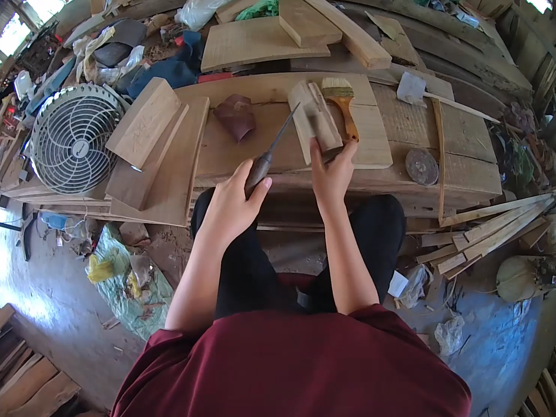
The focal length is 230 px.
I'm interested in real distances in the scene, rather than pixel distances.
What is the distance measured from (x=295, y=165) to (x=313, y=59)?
0.31 m

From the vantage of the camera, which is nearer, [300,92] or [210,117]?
[300,92]

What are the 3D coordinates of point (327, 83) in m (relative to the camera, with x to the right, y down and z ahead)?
(0.117, -0.299, 0.486)

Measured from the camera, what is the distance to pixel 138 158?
40.2 cm

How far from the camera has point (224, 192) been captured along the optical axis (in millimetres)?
326

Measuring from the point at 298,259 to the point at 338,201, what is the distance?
70.5 cm

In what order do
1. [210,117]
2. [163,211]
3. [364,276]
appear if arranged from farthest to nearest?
[210,117], [163,211], [364,276]

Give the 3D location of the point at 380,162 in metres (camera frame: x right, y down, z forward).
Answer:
(0.225, -0.102, 0.466)

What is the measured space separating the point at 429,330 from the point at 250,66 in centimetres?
143.8

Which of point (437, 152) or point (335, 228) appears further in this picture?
point (437, 152)

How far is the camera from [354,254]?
383mm

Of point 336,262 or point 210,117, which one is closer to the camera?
point 336,262

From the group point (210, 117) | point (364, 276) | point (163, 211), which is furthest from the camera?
point (210, 117)

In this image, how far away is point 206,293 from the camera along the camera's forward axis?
1.031 ft

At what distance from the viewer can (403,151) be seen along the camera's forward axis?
494 millimetres

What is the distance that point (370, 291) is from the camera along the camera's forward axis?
37.3 centimetres

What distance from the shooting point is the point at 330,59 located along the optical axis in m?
0.50

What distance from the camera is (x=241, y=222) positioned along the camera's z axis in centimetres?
32.7

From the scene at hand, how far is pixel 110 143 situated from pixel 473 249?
1.15m

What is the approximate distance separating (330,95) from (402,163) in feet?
0.76

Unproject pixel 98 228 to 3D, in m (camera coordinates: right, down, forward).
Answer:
(-1.126, 0.114, 1.130)

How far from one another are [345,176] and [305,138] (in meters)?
0.11

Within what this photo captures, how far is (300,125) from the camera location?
441 mm
